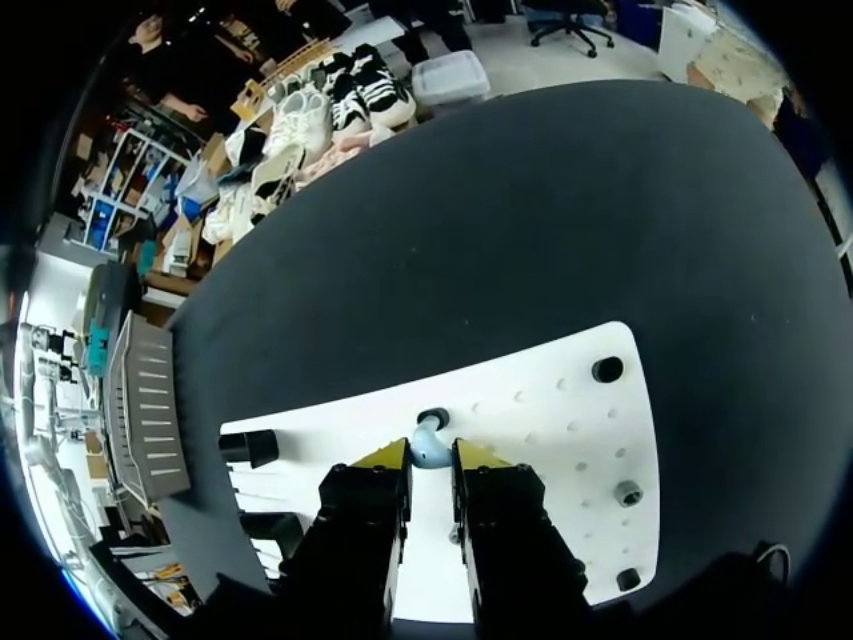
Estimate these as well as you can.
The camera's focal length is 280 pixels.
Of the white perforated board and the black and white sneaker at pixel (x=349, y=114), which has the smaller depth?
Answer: the white perforated board
